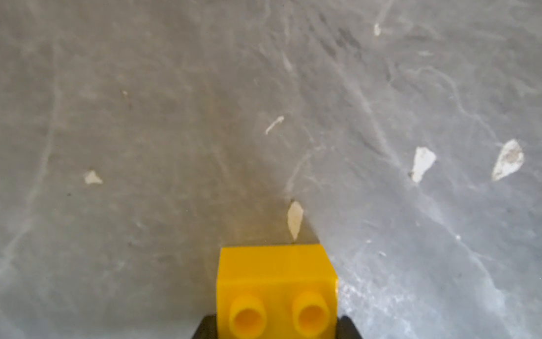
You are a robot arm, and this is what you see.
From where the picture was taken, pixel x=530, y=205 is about 4.4 inches away.
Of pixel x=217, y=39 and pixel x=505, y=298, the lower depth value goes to pixel x=217, y=39.
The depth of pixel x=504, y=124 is 4.1 inches.
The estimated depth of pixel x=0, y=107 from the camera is 3.4 inches.
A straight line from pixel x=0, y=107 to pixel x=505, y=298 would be 6.6 inches long.
